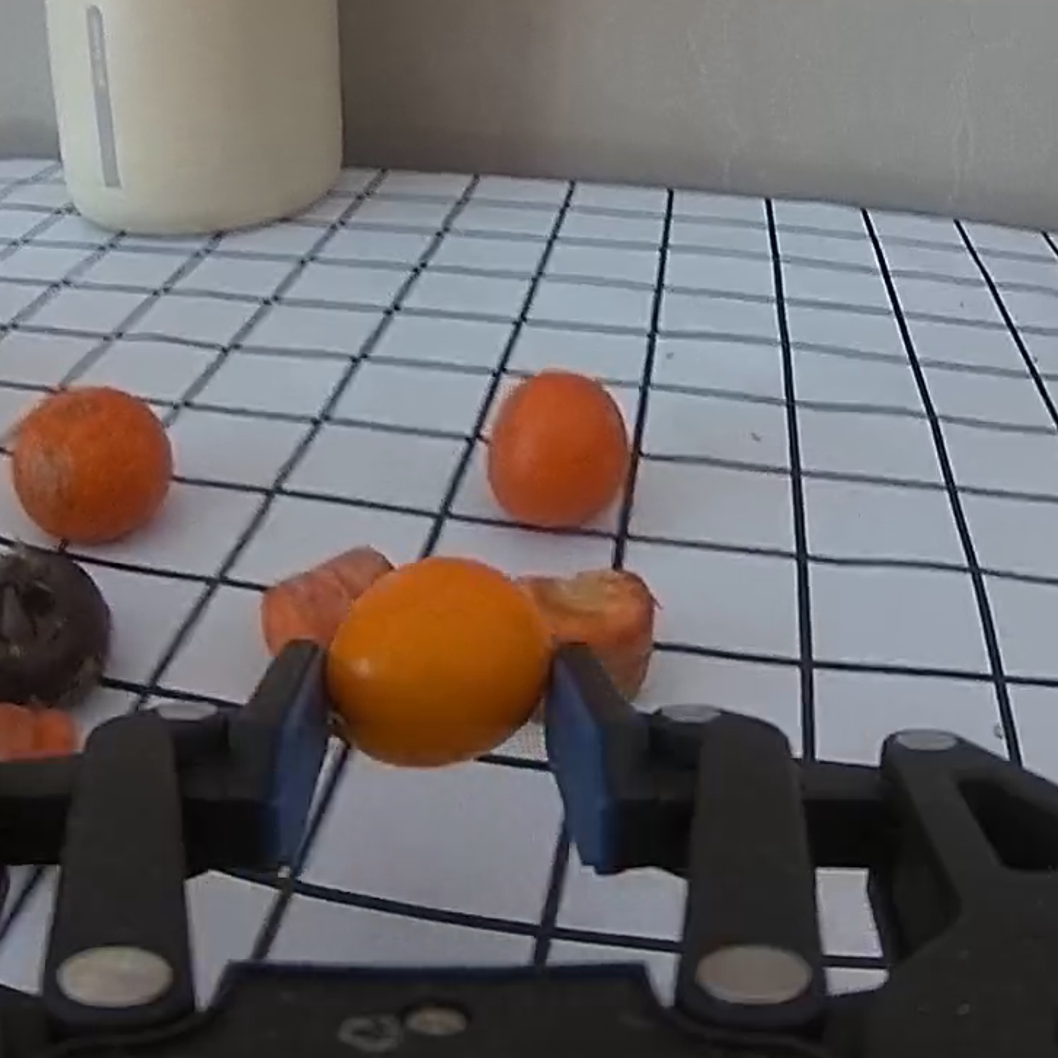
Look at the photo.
the small bright orange located at (556,443) width:
0.036 m
nearest pick (the small orange fruit located at (435,667), the small bright orange located at (556,443)):
The small orange fruit
